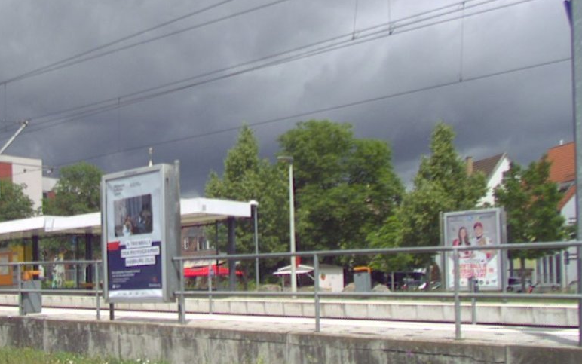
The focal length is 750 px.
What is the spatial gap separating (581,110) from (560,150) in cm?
7063

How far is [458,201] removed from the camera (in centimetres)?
2873

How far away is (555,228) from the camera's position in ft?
148

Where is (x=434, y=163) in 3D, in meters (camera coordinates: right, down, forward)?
(4.89, -0.53, 28.92)

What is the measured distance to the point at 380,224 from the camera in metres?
60.4

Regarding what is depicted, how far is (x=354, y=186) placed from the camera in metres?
62.6

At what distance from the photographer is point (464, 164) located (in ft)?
96.7

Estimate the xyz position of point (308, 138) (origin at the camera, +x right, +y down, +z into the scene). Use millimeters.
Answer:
(1130, -3234, 60779)

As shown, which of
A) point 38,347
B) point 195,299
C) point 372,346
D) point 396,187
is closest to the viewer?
point 372,346

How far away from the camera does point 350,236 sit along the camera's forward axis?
64557mm

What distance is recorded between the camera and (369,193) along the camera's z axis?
5940cm

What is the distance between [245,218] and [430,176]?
8.21m

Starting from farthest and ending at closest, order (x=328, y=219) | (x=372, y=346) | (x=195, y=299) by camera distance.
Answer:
1. (x=328, y=219)
2. (x=195, y=299)
3. (x=372, y=346)

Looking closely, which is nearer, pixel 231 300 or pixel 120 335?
pixel 231 300

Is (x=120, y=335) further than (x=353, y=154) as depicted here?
No

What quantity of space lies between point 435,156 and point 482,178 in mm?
1791

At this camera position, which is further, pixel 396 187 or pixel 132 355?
pixel 396 187

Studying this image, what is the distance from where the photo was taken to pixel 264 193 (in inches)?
1357

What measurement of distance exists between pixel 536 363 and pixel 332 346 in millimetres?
2063

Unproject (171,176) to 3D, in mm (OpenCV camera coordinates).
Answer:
(-1597, -90, 10168)

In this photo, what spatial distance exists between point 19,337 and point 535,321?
33.2 ft

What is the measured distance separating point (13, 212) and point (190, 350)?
129 ft

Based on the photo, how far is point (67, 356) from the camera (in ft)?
36.1
